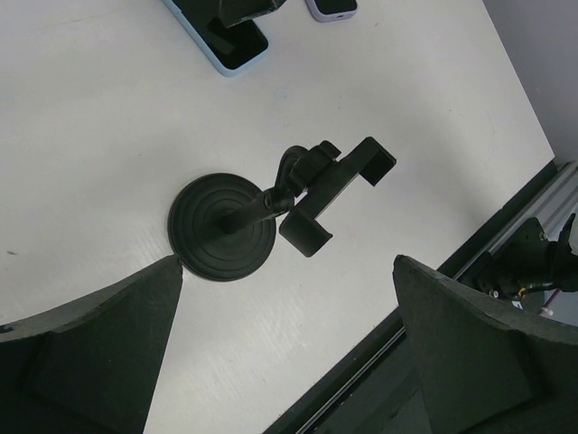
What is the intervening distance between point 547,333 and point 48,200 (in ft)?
1.174

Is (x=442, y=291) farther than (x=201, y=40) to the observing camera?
No

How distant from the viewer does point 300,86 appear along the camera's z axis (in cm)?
43.9

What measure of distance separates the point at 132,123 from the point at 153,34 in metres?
0.102

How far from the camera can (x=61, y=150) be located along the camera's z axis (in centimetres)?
31.7

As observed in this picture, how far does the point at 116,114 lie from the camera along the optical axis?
13.44 inches

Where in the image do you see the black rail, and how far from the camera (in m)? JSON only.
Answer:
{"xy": [368, 347], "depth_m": 0.434}

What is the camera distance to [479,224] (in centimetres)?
55.0

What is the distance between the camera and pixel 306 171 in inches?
7.40

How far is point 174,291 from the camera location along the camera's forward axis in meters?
0.139

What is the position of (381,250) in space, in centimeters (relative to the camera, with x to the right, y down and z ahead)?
(11.7, 3.5, 46.0)

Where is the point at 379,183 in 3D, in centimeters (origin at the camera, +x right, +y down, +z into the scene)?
(11.8, -5.2, 47.3)

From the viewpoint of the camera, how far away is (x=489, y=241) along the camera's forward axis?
0.557 m

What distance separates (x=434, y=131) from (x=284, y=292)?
0.343 metres

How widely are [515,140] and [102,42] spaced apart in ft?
2.125

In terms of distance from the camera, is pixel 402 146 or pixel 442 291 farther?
pixel 402 146

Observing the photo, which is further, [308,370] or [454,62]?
[454,62]

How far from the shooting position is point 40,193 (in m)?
0.305
